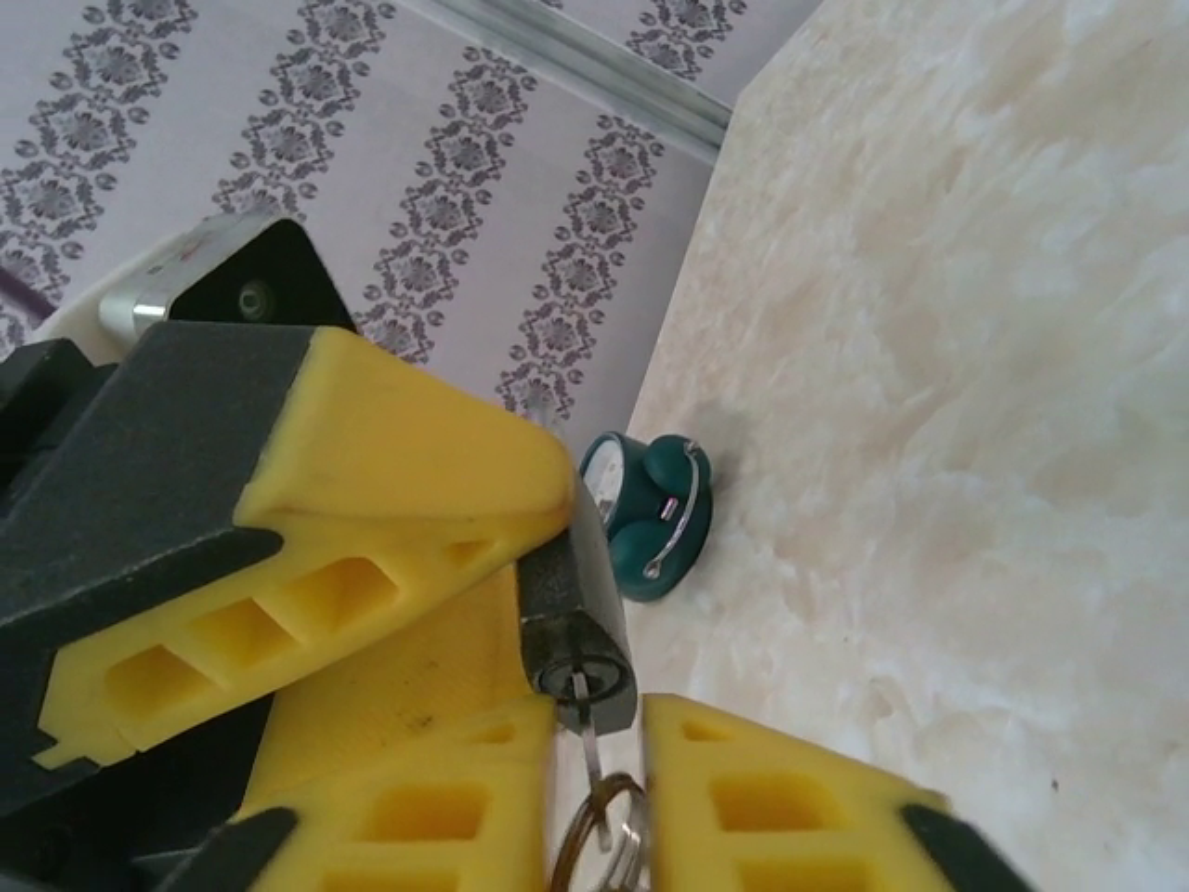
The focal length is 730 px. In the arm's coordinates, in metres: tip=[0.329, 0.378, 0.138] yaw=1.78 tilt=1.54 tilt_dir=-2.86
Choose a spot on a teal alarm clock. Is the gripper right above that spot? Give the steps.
Teal alarm clock: at (651, 491)
Spot straight below the gripper: (599, 730)
Gap right in the picture: about -0.102 m (as if seen from straight overhead; perspective puts the point's pixel right of the landing spot)
Gap up in the picture: about 0.248 m
Picture right, in the arm's axes = (cos(yaw), sin(yaw)) = (cos(1.78), sin(1.78)) = (-0.208, 0.978)
Picture up, in the arm's axes = (-sin(yaw), cos(yaw)) = (-0.978, -0.208)
Move = gap right * picture right + gap up * picture up = -0.102 * (-0.208, 0.978) + 0.248 * (-0.978, -0.208) = (-0.221, -0.151) m
Goal = tip + move = (0.329, 0.378) + (-0.221, -0.151) = (0.108, 0.227) m
Length of the move = sqrt((-0.221)^2 + (-0.151)^2) = 0.268 m
Lined up (within 0.02 m)? 0.268 >= 0.02, so no
